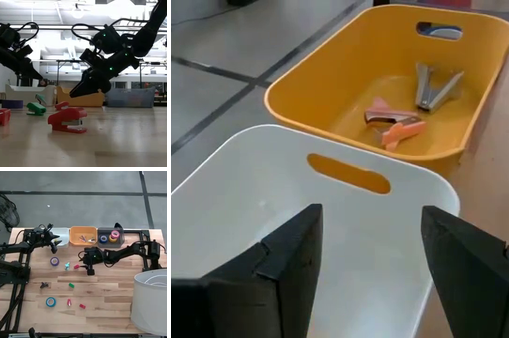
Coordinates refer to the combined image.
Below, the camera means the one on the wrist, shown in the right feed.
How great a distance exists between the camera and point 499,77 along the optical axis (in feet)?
1.148

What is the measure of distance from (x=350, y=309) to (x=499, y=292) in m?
0.146

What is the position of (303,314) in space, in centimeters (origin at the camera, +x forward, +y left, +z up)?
(8.0, 1.0, -3.9)

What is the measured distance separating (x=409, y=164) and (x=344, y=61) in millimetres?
189

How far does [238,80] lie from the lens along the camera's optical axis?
6.854 ft

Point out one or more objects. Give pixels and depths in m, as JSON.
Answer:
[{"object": "orange bin", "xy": [391, 70], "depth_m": 0.358}]

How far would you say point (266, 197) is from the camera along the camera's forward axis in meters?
0.232

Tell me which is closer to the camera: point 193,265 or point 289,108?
point 193,265

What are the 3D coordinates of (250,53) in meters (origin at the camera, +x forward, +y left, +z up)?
(2.347, 0.687, 0.882)

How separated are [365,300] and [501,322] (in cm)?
14.3

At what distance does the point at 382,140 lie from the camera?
273 millimetres

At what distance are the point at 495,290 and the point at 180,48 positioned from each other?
3.027 metres

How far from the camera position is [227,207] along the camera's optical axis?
20.5cm

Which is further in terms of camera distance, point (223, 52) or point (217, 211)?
point (223, 52)

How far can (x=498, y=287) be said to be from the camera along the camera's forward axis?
0.204 ft

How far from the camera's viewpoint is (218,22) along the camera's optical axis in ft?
9.480

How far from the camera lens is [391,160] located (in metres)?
0.169

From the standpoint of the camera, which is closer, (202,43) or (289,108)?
(289,108)
